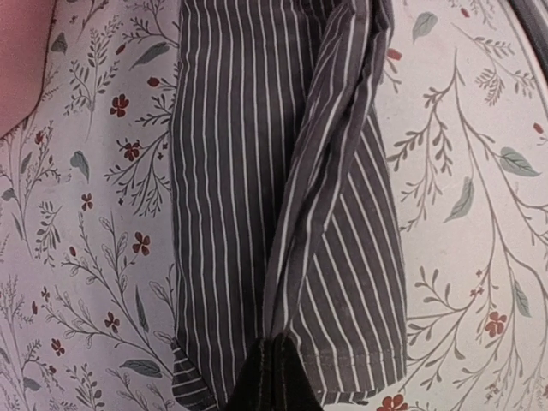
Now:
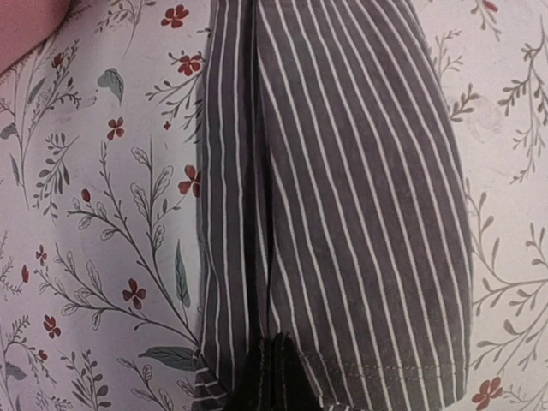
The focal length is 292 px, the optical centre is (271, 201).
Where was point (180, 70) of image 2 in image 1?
[125, 156]
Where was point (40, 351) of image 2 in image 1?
[50, 366]
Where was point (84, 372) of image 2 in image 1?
[83, 380]
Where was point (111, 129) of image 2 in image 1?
[84, 202]
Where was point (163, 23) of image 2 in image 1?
[111, 112]
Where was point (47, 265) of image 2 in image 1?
[50, 301]
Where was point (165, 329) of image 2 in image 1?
[135, 347]
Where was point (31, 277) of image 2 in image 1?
[39, 310]
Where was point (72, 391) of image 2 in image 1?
[76, 396]
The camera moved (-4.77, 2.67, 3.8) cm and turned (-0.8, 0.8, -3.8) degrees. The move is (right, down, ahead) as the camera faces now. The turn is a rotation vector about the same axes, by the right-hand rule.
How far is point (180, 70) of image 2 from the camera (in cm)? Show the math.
In image 1: (125, 156)
Lens distortion: too large to triangulate
Estimated depth ≈ 12.8 cm
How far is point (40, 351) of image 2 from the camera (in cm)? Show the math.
In image 1: (50, 366)
Lens distortion: too large to triangulate
Estimated depth ≈ 13.7 cm
